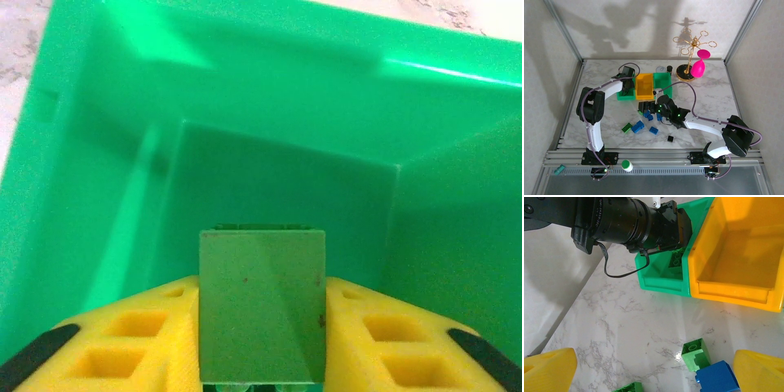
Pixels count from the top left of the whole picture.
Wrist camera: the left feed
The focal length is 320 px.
The distance between the lens and the green lego at x=261, y=318 is 7.9 centimeters.
Along the camera's viewing axis, pixel x=391, y=31 is 6.8 centimeters out.
Comparing pixel x=226, y=121 with pixel x=353, y=90, the object at greater depth is pixel x=226, y=121.
The estimated depth of pixel x=303, y=361 from the camera is 7.8 centimeters.
The image puts pixel x=32, y=94 at a depth of 6.9 centimeters.
The distance from the camera to pixel x=205, y=239 is 8.1 centimeters.
From the lens, pixel x=361, y=26 is about 6.8 centimeters away.
